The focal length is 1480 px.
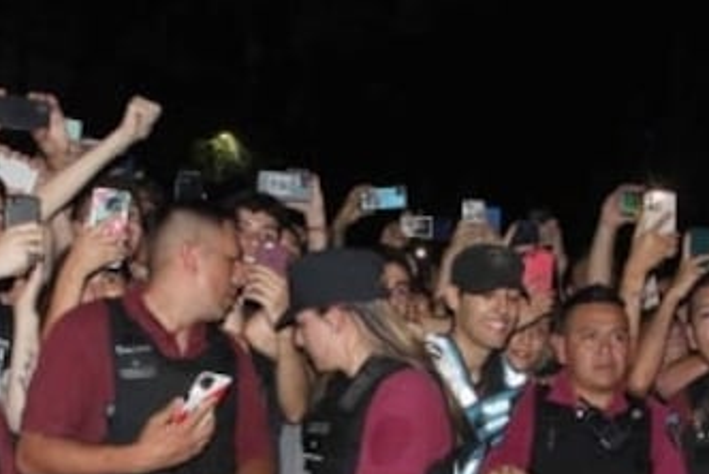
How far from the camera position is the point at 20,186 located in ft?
19.7

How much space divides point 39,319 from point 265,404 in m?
1.21

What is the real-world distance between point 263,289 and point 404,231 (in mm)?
2660

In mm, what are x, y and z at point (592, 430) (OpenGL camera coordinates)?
(963, -782, -5975)

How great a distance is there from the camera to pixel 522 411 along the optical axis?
6.04 metres

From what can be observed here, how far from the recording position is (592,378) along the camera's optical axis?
5.99 metres

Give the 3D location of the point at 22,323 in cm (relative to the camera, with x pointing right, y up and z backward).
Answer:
(-134, -35, -590)

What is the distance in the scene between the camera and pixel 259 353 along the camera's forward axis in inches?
248

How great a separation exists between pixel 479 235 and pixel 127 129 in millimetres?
1966

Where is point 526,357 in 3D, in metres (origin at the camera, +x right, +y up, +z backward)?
(0.77, -0.54, -6.63)

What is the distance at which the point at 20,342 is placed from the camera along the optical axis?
587 centimetres

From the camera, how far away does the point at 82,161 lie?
609 centimetres

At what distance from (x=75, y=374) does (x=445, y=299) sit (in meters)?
2.37

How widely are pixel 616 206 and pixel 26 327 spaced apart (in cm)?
303

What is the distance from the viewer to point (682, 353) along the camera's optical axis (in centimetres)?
761

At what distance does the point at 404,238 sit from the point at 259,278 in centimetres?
258

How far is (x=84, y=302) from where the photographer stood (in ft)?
18.5

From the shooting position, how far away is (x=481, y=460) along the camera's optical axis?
592cm
